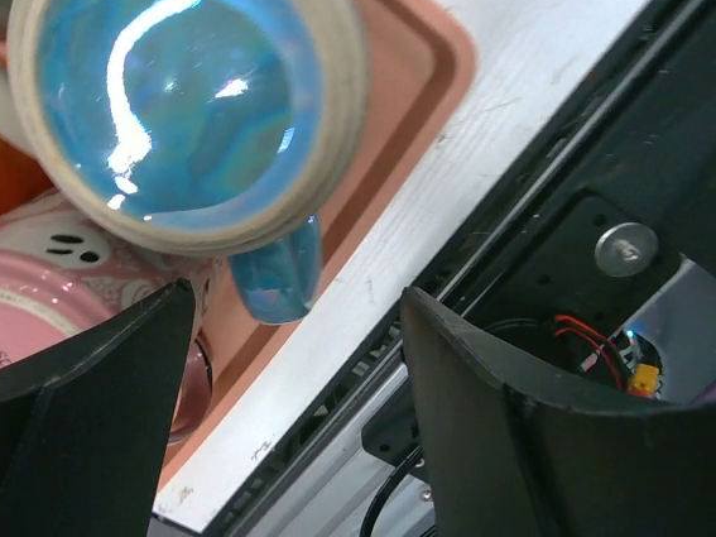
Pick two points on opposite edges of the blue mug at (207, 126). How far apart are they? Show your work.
Physical size ≈ 7.9 cm
Opposite edges: (22, 126), (361, 126)
Apparent size = 361 - 22 = 339 px
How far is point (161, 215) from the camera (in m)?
0.120
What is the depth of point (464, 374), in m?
0.087
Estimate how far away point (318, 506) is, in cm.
33.7
